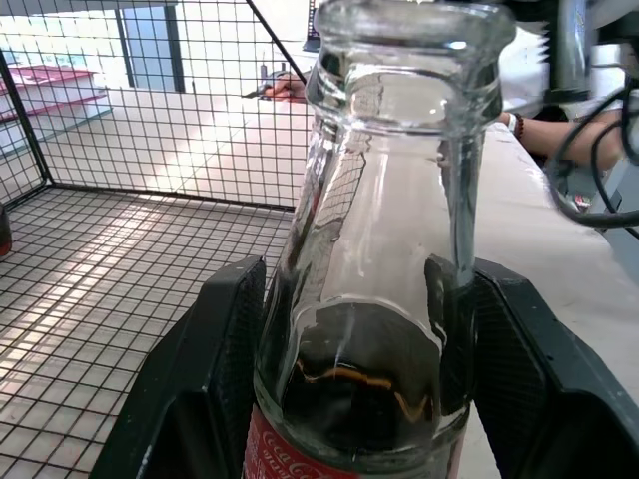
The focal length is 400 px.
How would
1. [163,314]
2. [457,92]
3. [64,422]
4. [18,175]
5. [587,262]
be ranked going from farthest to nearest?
[18,175]
[587,262]
[163,314]
[64,422]
[457,92]

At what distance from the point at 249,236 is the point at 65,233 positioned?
0.479ft

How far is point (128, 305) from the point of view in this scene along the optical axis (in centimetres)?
24.0

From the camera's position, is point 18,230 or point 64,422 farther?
point 18,230

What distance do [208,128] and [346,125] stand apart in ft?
1.61

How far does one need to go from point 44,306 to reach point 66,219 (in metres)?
0.12

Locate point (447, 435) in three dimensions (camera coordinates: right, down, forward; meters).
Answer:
(0.025, 0.038, 0.075)

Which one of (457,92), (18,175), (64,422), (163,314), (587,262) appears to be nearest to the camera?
(457,92)

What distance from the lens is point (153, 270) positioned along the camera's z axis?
27.0 cm

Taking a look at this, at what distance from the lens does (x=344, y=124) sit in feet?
0.23

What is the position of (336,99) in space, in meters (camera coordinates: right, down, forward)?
(0.003, -0.026, 0.072)

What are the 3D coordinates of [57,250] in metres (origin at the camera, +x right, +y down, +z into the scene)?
(-0.192, 0.008, 0.287)

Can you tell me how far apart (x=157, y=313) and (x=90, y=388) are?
0.181ft

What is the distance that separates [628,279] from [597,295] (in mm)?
37

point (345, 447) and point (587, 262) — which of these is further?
point (587, 262)

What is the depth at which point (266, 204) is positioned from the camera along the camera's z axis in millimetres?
349

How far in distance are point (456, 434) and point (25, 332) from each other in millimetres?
241

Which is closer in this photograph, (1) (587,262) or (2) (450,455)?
(2) (450,455)

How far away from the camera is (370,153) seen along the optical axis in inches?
2.81

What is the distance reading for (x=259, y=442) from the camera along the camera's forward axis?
0.08m

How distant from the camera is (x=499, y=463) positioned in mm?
69

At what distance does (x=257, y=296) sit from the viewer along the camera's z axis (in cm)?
8.5

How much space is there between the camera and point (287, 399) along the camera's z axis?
0.239 feet
